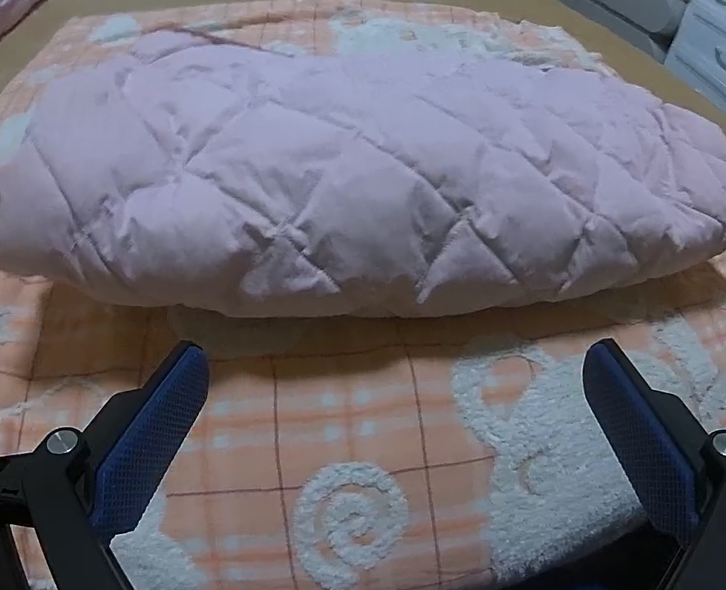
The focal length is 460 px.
Prompt: Point (228, 239) closer than the orange blanket at pixel (357, 417)? (yes/no)
Response: yes

Prompt: distance from camera to point (673, 509)? I need it in centimetres. Tell me briefly.
Response: Along the camera's viewing axis, point (673, 509) is 6.5 cm out.

Prompt: What's the length of the vector from point (388, 49) to the orange blanket at pixel (357, 417)? I need it in centimetres. Tell me briefly.
Response: A string stretched from point (388, 49) to the orange blanket at pixel (357, 417) would measure 55.5 cm.

Prompt: I need to know which of point (388, 49) and point (446, 551) is farther from the camera. Tell me briefly.
Response: Measured from the camera, the farther of point (388, 49) and point (446, 551) is point (388, 49).

Prompt: Which sits in front relative to the camera, point (566, 306) or point (230, 474)? Tell me briefly.
Response: Between point (230, 474) and point (566, 306), the nearer to the camera turns out to be point (230, 474).

Prompt: For this image, determine the depth of point (34, 435). I need it in centimetres. Tell me briefly.
Response: Relative to the camera, point (34, 435) sits at a depth of 21.3 cm.

Prompt: Estimate, in the real 3D scene, the distance from point (228, 239) to point (673, 509). I need it in centimetres. Tell me briefly.
Response: The 3D distance between point (228, 239) and point (673, 509) comes to 20.3 cm.

